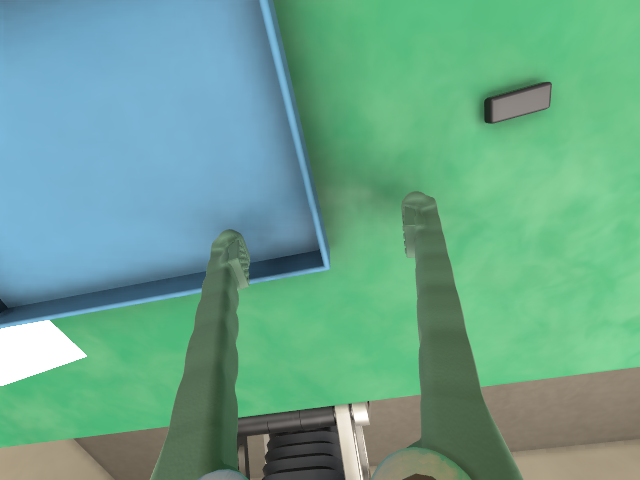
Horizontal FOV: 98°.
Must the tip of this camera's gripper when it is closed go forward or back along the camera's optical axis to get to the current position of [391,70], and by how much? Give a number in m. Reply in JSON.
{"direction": "back", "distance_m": 0.020}

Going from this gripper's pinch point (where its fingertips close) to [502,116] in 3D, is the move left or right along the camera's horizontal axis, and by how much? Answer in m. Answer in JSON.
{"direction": "right", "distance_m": 0.100}

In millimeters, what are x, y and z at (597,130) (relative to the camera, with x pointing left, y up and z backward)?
(-166, 65, -165)

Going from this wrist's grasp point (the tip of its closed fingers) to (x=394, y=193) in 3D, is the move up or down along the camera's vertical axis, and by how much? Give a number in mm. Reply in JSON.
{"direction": "up", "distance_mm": 24}

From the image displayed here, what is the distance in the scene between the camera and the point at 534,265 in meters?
0.206

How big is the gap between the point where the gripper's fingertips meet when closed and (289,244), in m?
0.034

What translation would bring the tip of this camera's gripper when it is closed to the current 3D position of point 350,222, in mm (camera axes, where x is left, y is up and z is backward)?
(-20, 5, -20)

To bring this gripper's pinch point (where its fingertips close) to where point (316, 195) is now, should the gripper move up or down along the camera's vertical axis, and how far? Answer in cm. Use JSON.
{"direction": "up", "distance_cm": 2.1}

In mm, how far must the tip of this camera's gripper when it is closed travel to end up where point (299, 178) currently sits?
35

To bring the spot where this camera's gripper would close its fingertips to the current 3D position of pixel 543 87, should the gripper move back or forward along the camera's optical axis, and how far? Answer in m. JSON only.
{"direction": "back", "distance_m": 0.025}

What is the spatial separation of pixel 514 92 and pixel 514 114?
11 mm

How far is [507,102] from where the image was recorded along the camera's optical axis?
15.2 cm

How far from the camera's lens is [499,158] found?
17.3 centimetres

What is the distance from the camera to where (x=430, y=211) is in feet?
0.470

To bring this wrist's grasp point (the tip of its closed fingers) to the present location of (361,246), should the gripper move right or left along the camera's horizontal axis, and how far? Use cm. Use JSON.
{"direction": "right", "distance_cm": 2.9}

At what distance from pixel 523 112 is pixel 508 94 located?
0.54 inches

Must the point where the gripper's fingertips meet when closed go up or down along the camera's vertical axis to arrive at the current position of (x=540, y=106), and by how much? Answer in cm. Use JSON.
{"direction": "up", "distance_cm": 6.6}

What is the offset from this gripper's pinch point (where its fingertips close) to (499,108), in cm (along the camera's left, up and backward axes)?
(-9.8, 6.5, 2.0)

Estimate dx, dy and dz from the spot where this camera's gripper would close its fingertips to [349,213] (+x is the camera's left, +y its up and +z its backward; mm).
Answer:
(-19, 11, -17)

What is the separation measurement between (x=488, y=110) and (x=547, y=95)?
2.9cm
